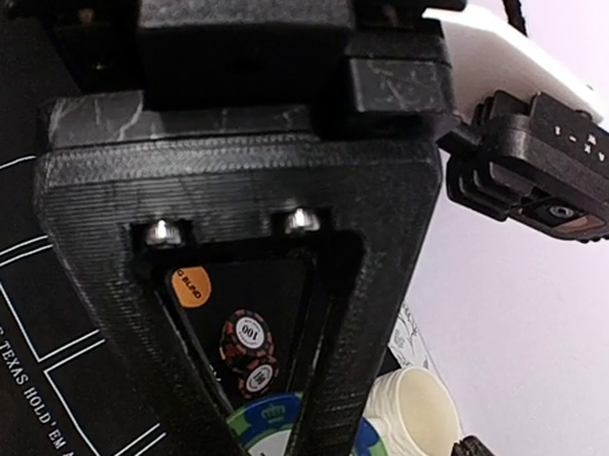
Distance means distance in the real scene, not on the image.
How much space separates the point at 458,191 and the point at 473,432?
0.514 meters

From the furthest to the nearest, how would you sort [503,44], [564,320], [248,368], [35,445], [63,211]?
[564,320], [248,368], [35,445], [503,44], [63,211]

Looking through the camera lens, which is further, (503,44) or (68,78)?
(68,78)

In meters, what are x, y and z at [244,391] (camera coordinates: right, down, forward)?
(-0.047, 0.126, 0.336)

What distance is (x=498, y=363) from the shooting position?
50.4 centimetres

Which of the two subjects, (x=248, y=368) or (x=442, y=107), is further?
(x=248, y=368)

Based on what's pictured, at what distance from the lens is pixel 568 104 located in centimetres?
9.7

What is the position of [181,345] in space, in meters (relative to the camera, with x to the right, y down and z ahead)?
(-0.019, 0.018, 0.066)

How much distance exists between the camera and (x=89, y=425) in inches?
9.74

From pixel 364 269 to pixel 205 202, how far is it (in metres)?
0.026

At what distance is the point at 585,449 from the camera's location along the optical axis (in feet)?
1.359

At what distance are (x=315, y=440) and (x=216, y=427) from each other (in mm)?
17

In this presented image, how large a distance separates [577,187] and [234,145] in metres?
0.077

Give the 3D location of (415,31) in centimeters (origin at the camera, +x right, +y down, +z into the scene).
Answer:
(1.6, -2.9, 6.1)

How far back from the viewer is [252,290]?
0.416 m

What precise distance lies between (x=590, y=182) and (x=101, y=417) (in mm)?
289

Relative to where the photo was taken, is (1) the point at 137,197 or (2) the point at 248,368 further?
(2) the point at 248,368

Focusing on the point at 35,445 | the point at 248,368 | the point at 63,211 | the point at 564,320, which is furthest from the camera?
the point at 564,320

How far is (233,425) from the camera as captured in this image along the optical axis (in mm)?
80

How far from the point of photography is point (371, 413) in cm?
34.1

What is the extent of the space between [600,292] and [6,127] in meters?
0.607

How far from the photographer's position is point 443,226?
571 millimetres

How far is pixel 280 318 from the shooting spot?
420mm
